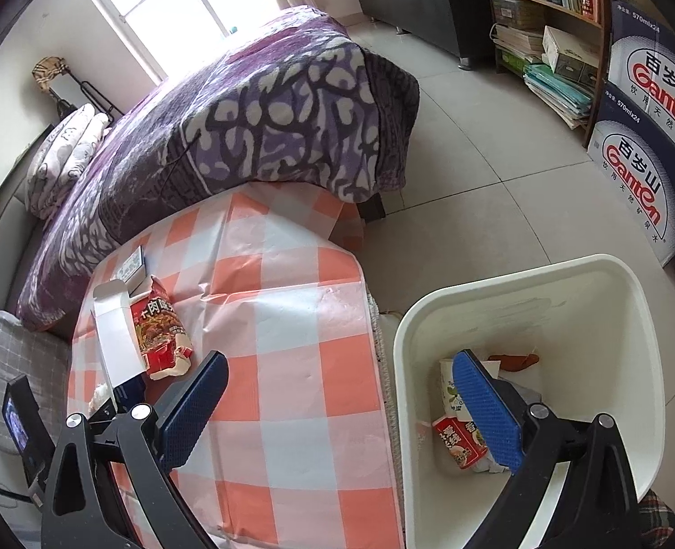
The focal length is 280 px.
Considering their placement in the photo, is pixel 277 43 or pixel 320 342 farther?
pixel 277 43

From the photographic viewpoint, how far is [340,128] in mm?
304

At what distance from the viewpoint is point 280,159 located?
1.139 ft

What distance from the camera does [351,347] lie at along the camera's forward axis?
0.193 m

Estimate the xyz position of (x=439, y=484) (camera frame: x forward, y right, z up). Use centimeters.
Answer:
(28.2, 14.0, -29.1)

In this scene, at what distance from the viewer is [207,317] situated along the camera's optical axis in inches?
9.47

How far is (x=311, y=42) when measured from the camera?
321mm

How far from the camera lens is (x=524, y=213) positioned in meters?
0.457

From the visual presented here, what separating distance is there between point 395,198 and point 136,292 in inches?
20.31

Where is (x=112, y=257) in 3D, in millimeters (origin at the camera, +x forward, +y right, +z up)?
(408, -439, 34)

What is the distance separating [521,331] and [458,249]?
0.239 metres

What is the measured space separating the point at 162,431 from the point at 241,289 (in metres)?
0.204

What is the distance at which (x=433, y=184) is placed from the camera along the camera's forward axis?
1.836ft

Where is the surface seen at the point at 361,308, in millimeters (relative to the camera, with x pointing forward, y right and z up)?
(212, 18, -26)

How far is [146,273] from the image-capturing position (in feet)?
1.045

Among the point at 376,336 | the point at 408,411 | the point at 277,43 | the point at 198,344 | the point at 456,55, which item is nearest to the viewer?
the point at 408,411

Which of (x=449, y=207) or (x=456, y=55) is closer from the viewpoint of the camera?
(x=449, y=207)

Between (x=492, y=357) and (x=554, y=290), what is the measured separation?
0.202m

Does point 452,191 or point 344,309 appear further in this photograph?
point 452,191

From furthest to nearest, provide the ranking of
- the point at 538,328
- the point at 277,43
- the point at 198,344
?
the point at 277,43, the point at 538,328, the point at 198,344

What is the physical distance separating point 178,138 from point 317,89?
21.9 cm

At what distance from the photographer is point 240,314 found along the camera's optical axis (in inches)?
9.33

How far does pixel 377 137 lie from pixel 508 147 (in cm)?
43.5
